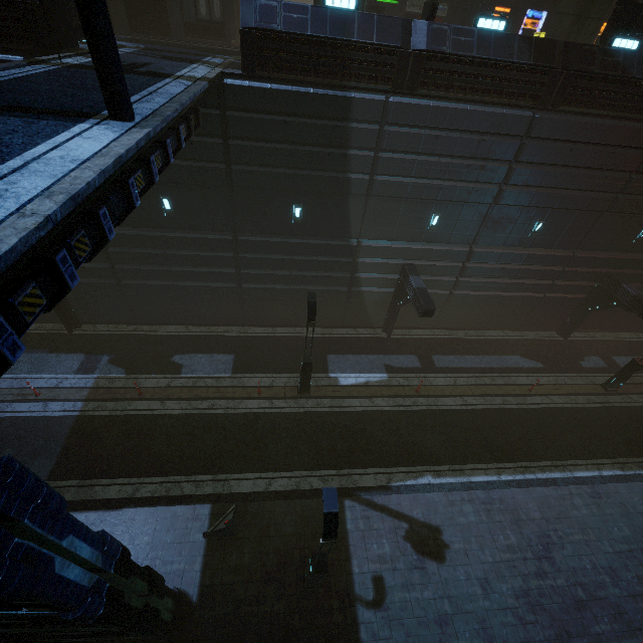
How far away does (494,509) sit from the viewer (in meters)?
13.1

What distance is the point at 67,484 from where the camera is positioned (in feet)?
40.0

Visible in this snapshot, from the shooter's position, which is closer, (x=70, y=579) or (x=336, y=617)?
(x=70, y=579)

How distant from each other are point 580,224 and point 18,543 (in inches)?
876

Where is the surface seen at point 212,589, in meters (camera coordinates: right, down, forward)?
(-3.53, 8.68, 10.42)

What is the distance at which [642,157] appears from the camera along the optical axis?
14055mm

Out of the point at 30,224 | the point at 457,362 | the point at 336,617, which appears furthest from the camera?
the point at 457,362

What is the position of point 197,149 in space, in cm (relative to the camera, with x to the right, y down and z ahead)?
(-482, -669, 1248)

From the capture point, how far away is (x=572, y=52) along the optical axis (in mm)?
12188

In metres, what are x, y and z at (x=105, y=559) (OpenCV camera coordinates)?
(-3.80, 4.19, 5.68)

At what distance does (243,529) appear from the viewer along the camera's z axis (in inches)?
460

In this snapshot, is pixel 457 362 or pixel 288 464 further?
pixel 457 362

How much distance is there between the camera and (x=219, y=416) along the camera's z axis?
48.7ft

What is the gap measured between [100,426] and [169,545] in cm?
604

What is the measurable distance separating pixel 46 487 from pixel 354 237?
14.3 meters

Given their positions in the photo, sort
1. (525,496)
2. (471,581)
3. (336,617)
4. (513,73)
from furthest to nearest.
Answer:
(525,496) > (513,73) > (471,581) > (336,617)

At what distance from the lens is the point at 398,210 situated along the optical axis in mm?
15086

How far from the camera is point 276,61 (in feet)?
37.0

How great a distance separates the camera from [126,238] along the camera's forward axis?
14750mm

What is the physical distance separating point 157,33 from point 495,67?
733 inches

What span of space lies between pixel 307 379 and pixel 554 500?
11.6m

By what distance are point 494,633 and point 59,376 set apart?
20328 mm

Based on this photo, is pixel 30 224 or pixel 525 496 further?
pixel 525 496
